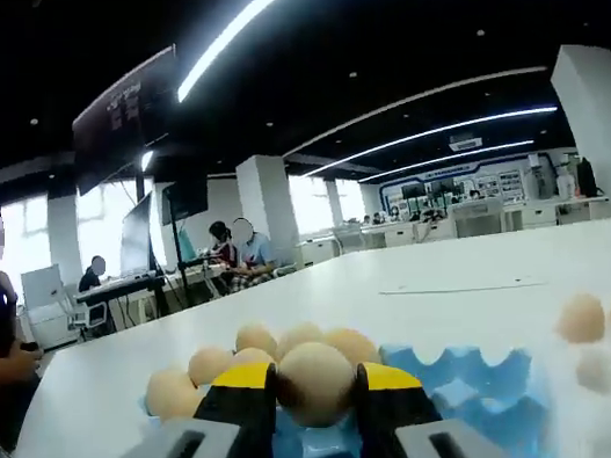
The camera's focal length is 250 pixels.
How far away from the viewer does the spot at pixel (445, 413) sit? -> Roughly 0.07 m
distance from camera to the spot at pixel (224, 118)? -> Roughly 3.13 m
The spot at pixel (190, 147) or the spot at pixel (209, 92): which one is nearer the camera? -> The spot at pixel (209, 92)
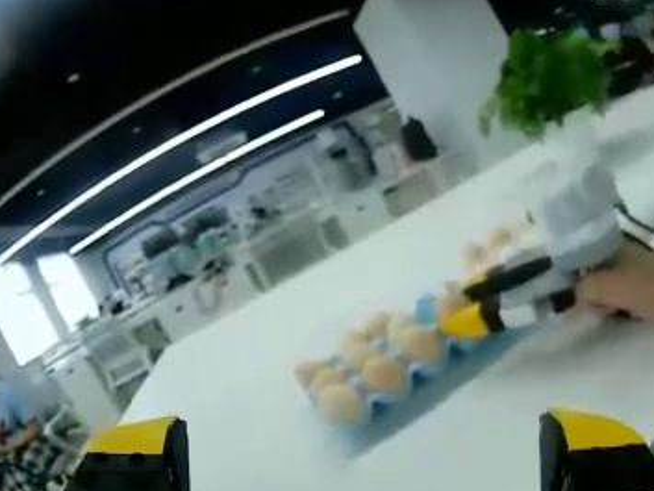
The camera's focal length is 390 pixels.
How far away from the viewer does the spot at pixel (208, 147) sit? -> Roughly 4.89 m
distance from camera to the spot at pixel (123, 215)? -> Roughly 4.84 m
The spot at pixel (482, 4) or the spot at pixel (625, 393): which one is nearer the camera? -> The spot at pixel (625, 393)
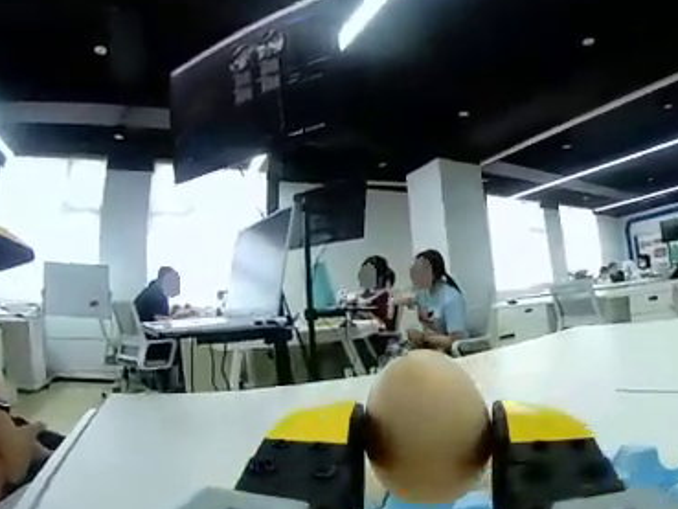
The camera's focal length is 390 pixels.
How far away from the viewer does the spot at pixel (138, 454) sit? -> Roughly 0.32 m
distance from camera to the spot at pixel (596, 362)? -> Roughly 0.51 m
The spot at pixel (519, 11) or the spot at pixel (660, 399): which one is nearer the camera? -> The spot at pixel (660, 399)
